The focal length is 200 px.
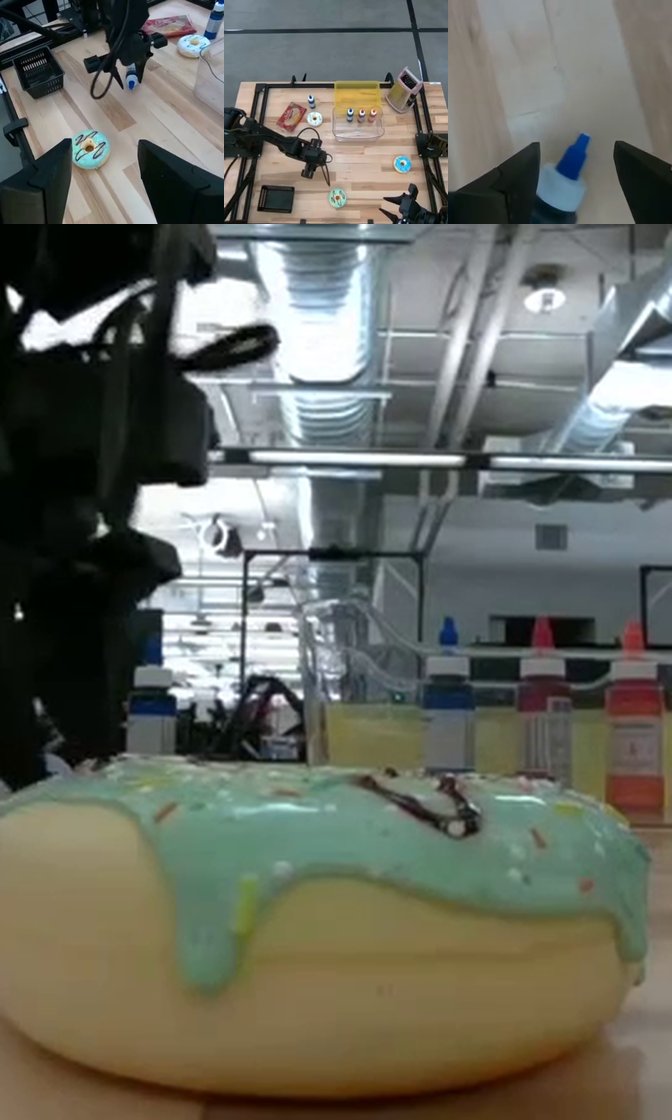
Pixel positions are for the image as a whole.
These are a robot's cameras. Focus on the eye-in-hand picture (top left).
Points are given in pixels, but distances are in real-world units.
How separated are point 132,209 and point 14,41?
27.10 inches

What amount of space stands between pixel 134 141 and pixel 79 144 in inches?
4.49

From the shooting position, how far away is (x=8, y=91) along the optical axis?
0.551m

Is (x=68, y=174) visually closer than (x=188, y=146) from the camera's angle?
Yes

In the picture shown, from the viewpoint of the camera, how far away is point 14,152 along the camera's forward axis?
1.466m

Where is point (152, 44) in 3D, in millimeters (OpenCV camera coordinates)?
(81, -139, 428)

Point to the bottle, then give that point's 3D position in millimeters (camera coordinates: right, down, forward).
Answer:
[132,81], at (48, -76, 507)

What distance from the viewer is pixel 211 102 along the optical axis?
1.569 feet

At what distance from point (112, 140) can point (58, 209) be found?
0.362 m

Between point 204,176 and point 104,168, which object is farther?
point 104,168

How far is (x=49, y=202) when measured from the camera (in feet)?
0.207

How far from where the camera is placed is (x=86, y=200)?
1.170 feet

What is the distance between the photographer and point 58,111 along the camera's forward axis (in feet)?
1.627

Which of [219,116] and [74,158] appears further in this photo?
[219,116]

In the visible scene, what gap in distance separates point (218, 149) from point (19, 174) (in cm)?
42.3

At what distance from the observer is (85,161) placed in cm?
37.7

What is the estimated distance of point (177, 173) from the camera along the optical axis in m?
0.071

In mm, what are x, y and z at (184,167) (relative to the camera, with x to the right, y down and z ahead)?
(26, 20, 76)
